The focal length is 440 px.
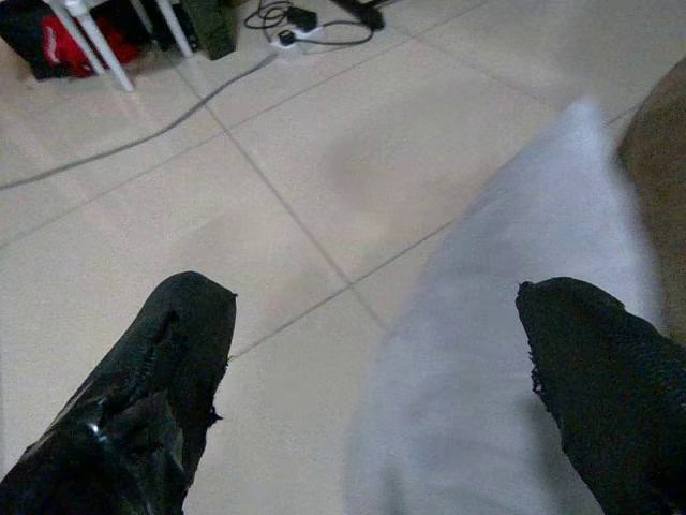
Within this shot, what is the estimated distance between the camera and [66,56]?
1284 millimetres

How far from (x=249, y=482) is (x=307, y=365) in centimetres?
16.7

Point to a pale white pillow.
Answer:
(515,354)

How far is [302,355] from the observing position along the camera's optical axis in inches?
25.63

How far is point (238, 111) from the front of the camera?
1066mm

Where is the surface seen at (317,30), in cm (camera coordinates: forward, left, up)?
(118.3, 6.9, 60.6)

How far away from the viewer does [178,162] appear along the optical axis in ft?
3.243

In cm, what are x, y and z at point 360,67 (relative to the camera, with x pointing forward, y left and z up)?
(107.4, -4.3, 46.0)

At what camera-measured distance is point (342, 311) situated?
0.685 metres

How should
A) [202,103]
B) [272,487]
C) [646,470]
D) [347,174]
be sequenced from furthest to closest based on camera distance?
[202,103], [347,174], [272,487], [646,470]

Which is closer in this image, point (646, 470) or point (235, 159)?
point (646, 470)

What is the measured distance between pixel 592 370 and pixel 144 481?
0.243 feet

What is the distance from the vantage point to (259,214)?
84.8 cm

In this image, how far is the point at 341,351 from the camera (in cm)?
63.9

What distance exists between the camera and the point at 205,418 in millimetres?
79

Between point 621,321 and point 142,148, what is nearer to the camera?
point 621,321

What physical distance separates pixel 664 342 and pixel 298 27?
125.9 cm

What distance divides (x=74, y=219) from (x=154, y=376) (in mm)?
1044
